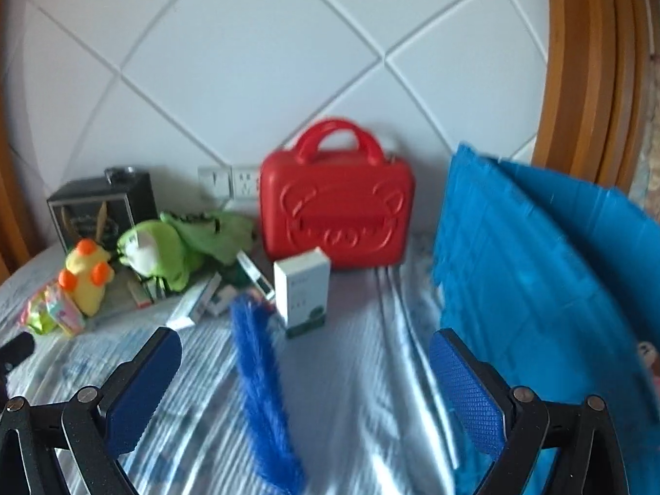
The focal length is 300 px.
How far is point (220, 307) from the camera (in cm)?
49.8
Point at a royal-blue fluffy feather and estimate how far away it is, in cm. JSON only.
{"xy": [263, 392], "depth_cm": 35.3}
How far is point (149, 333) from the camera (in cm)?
45.6
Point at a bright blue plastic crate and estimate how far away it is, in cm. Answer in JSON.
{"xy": [546, 270], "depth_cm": 16.9}
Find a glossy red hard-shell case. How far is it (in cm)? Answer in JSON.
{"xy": [336, 212], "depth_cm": 52.9}
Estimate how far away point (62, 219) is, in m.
0.56
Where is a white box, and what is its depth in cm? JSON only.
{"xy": [303, 295], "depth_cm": 43.1}
